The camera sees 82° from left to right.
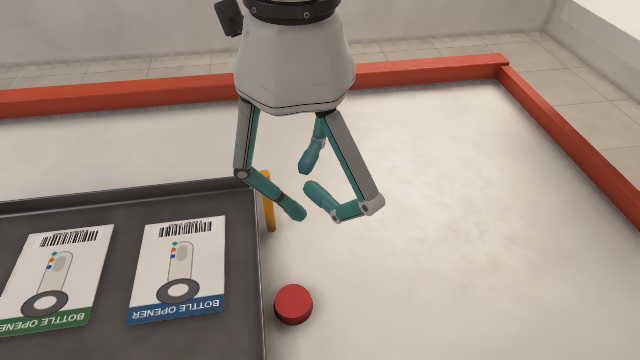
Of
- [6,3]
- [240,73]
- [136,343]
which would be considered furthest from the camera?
[6,3]

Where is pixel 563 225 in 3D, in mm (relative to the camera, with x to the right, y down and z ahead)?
(414, 77, 626)

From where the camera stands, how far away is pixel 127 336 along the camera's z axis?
1.591ft

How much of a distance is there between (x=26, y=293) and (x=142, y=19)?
2.299 metres

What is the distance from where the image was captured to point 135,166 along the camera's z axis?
0.712 metres

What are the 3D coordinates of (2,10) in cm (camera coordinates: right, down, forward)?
(-189.0, -100.9, 218.8)

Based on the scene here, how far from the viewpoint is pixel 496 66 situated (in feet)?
3.017

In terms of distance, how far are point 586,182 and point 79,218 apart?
3.002 ft

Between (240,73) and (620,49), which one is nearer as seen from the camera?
(240,73)

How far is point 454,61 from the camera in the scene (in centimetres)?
91.5

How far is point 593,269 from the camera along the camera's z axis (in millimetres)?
567

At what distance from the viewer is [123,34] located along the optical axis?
239.9 centimetres

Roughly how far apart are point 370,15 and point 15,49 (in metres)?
2.338

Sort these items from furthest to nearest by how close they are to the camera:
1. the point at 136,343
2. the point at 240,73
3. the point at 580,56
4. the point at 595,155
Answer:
the point at 580,56, the point at 595,155, the point at 136,343, the point at 240,73

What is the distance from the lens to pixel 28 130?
78.4 cm

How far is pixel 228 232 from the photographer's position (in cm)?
60.2

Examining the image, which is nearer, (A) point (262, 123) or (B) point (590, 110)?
(A) point (262, 123)

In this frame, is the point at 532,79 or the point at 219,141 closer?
the point at 219,141

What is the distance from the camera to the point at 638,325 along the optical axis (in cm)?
50.7

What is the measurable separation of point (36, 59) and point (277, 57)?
2.959 meters

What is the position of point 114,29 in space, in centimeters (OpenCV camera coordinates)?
(-132.3, -96.9, 236.8)

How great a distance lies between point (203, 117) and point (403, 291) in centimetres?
56.5

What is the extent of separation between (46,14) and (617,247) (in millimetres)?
2930
